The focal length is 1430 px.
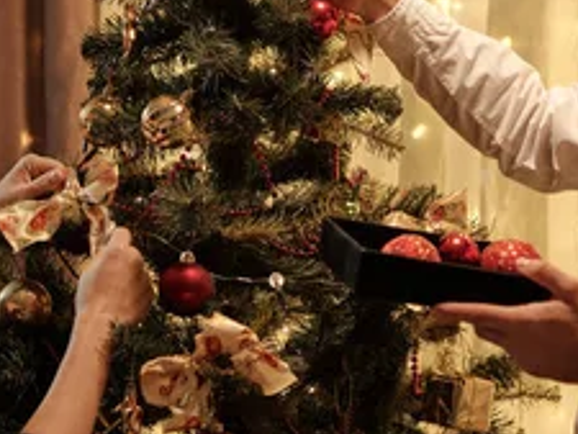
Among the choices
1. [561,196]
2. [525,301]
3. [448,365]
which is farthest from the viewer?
[561,196]

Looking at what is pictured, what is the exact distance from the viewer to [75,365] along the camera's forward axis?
1.77m

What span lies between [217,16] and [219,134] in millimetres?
161

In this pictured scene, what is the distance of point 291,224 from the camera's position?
6.08ft

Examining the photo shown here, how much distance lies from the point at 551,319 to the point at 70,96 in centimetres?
123

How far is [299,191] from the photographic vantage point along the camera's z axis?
188 cm

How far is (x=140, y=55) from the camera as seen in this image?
1.91 meters

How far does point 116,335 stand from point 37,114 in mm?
1048

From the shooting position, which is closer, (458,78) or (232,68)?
(232,68)

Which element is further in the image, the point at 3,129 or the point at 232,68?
the point at 3,129

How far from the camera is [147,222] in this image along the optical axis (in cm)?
188

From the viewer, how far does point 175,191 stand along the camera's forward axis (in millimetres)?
1787

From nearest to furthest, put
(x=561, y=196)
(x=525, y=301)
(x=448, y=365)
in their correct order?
(x=525, y=301) → (x=448, y=365) → (x=561, y=196)

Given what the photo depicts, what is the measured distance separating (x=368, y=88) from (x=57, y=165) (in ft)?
1.55

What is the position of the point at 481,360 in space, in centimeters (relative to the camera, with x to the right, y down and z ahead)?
(28, 21, 206)

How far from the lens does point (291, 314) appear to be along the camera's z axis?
188 centimetres

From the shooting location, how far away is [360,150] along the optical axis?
2586 millimetres

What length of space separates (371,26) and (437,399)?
1.82ft

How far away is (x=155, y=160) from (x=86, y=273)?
6.8 inches

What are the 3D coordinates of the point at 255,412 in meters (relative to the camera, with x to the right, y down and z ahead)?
(-0.04, 0.25, 1.87)

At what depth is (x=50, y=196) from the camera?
2032mm

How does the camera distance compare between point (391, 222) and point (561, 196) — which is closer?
point (391, 222)

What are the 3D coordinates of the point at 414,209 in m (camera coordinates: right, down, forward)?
(0.18, -0.01, 1.99)
